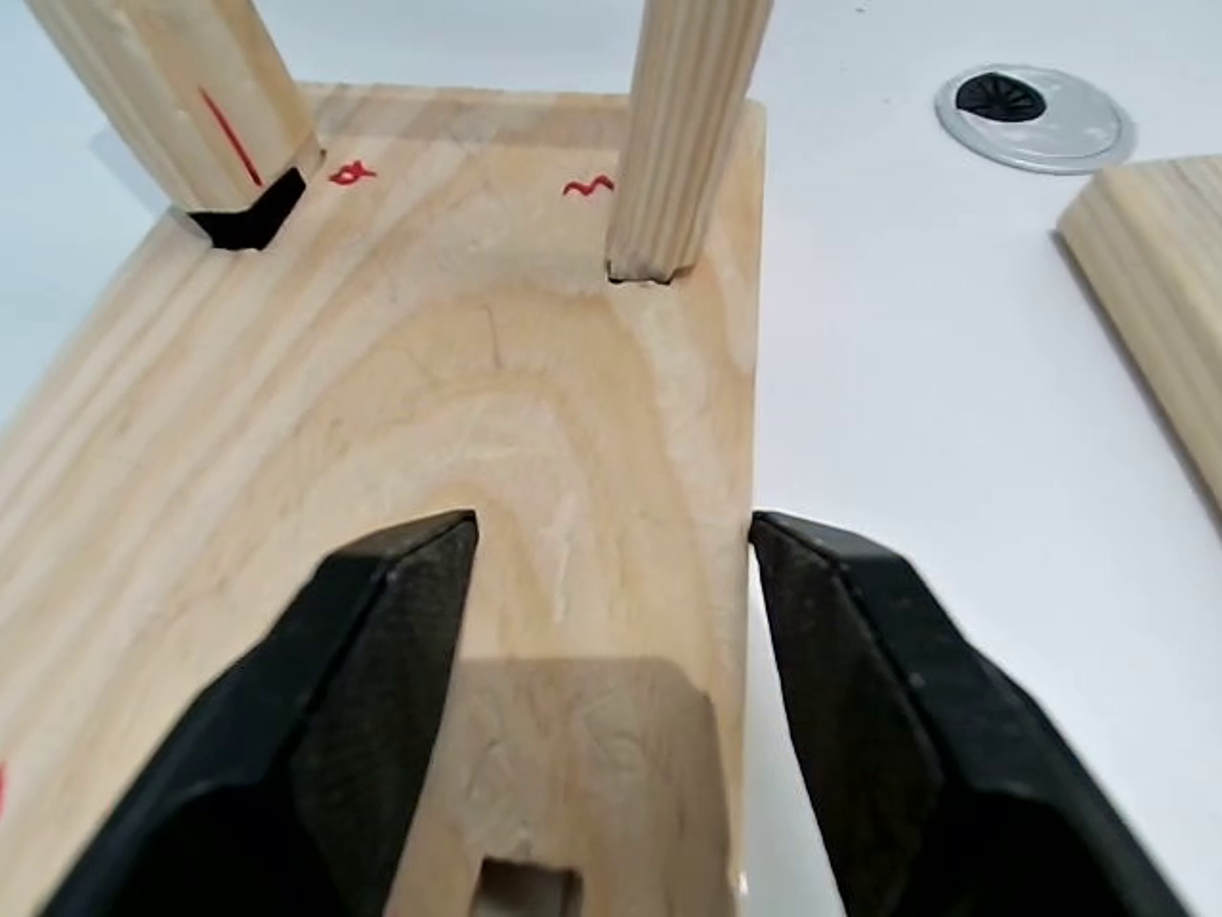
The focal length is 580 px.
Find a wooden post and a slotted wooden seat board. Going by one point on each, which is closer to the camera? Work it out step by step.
Wooden post: at (697, 52), depth ≈ 9.6 cm
Slotted wooden seat board: at (430, 348), depth ≈ 13.0 cm
Comparison: 9.6 < 13.0
Closer: wooden post
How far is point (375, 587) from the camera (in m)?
0.068
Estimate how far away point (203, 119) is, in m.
0.127
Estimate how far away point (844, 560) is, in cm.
7.1
